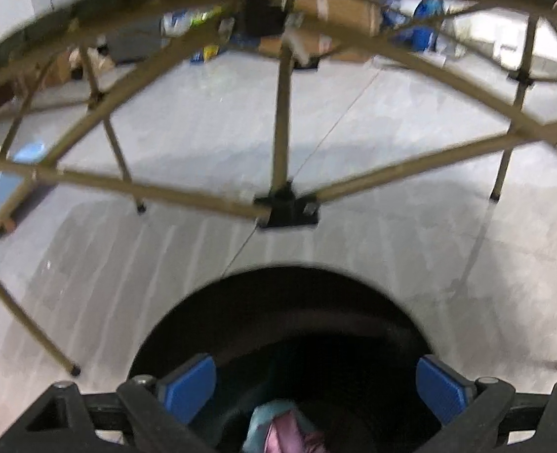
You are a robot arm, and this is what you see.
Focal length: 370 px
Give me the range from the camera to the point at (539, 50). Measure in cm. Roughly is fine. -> Approximately 148 centimetres
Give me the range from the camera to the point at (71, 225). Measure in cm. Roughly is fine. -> Approximately 87 centimetres
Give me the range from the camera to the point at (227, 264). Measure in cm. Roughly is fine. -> Approximately 69 centimetres
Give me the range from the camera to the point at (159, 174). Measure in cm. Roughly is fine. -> Approximately 97 centimetres
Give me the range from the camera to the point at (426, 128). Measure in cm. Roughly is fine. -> Approximately 101 centimetres
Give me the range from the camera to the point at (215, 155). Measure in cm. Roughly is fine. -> Approximately 100 centimetres
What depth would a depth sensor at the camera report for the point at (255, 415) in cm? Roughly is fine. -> Approximately 41 centimetres
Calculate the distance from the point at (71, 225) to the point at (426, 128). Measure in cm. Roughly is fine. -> Approximately 103 centimetres
